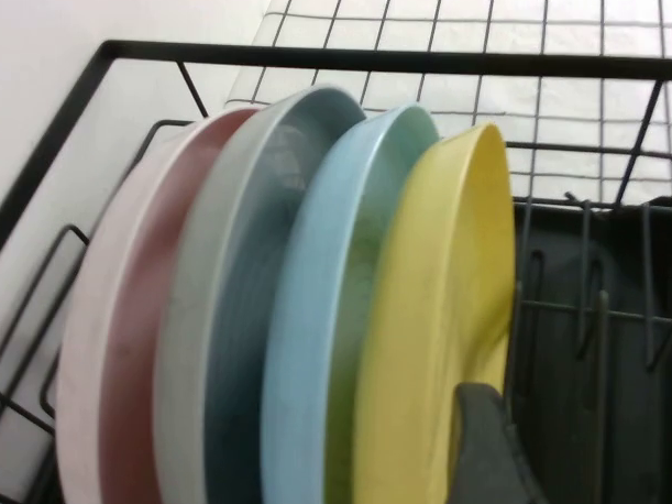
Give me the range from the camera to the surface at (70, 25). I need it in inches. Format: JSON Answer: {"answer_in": 12.7}
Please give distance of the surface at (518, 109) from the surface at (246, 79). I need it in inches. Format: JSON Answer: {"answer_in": 7.5}
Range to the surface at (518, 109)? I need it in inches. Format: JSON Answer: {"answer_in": 17.2}
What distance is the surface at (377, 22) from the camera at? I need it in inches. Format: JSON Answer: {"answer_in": 20.1}
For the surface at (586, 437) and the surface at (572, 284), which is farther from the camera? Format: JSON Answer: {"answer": "surface at (572, 284)"}
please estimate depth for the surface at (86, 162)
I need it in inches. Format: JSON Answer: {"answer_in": 13.6}
